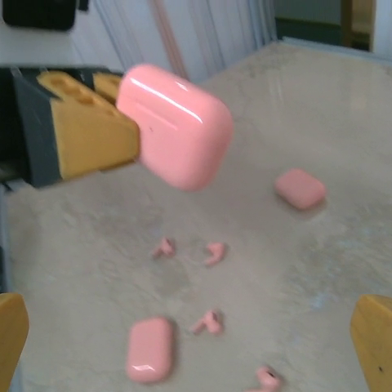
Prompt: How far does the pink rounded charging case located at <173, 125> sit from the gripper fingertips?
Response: around 0.073 meters

